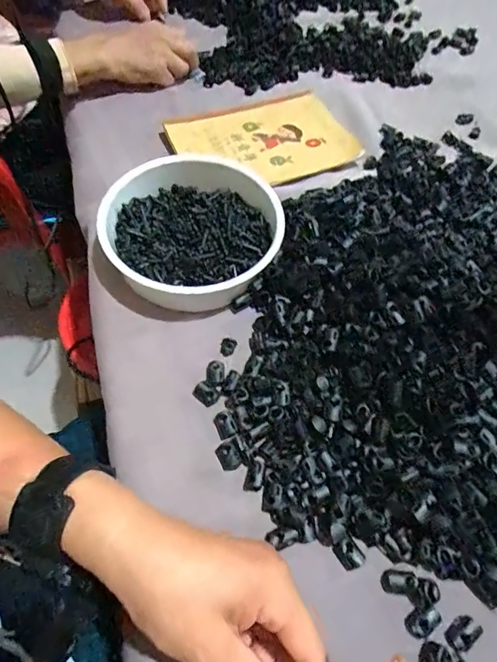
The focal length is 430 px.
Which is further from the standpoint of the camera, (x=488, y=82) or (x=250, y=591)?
(x=488, y=82)

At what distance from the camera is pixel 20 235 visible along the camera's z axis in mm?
696

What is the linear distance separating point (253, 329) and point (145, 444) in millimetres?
131

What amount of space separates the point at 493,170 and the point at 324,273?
28.1 centimetres

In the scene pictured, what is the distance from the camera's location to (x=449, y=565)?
292 millimetres

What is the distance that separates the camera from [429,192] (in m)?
0.46

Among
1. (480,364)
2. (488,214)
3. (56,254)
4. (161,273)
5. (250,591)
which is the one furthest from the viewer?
(56,254)

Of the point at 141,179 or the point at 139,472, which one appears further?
the point at 141,179

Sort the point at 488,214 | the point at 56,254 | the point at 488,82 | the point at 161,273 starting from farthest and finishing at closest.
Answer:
the point at 56,254 > the point at 488,82 > the point at 488,214 > the point at 161,273

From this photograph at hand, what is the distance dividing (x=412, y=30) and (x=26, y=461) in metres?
0.79

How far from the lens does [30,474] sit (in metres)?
0.25

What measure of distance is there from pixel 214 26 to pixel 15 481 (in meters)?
0.69

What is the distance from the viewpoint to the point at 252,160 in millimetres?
510

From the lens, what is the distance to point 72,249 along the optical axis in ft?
2.50

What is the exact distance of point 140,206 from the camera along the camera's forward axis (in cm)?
42.0

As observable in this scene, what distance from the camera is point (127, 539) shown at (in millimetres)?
224

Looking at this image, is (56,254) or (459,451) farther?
(56,254)

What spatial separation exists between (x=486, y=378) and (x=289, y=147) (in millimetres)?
352

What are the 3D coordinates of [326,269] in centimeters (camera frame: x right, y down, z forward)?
(6.8, -5.4, 37.6)

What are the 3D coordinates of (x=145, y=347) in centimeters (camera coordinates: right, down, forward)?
(-8.7, 1.4, 36.7)

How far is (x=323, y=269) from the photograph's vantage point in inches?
14.82

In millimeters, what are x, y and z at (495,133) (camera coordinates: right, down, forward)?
(330, -264, 576)
